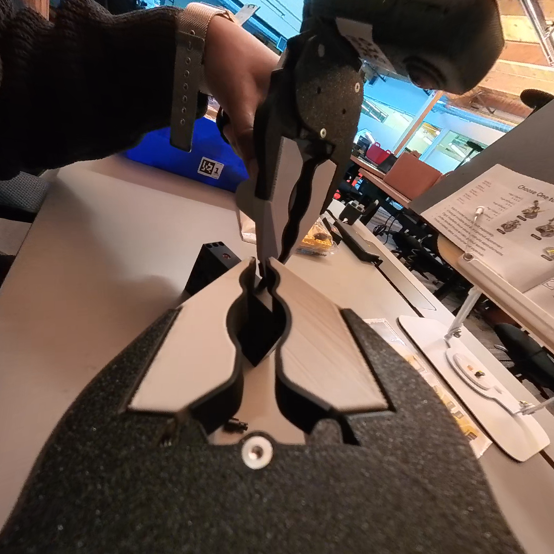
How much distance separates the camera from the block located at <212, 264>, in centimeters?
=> 23.1
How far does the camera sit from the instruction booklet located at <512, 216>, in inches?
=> 14.8
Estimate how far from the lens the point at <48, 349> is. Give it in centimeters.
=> 15.8
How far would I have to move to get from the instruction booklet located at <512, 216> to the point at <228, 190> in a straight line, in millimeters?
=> 444
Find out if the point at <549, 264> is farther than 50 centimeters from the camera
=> no
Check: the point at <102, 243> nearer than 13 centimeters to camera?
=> no
